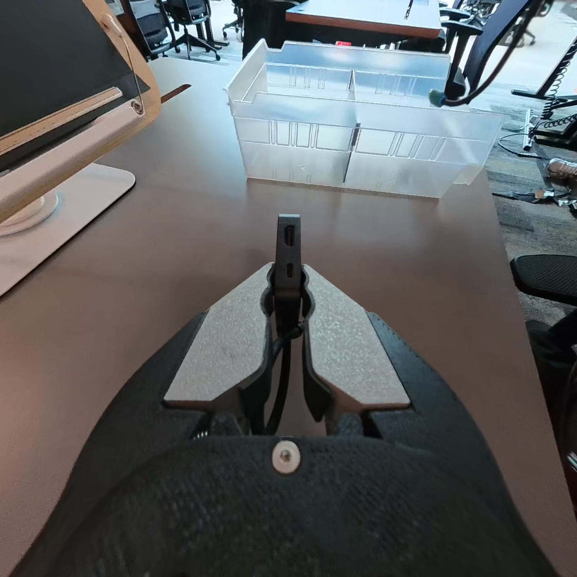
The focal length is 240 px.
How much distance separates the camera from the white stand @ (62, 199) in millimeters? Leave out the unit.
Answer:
288
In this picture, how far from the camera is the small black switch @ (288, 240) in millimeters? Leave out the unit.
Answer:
130
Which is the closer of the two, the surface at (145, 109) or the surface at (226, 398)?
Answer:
surface at (226, 398)
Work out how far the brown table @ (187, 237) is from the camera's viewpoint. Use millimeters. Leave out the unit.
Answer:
268
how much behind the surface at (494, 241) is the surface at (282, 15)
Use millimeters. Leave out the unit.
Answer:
1133
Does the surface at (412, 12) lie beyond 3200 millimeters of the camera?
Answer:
No.
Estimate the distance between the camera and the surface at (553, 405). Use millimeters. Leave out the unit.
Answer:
317
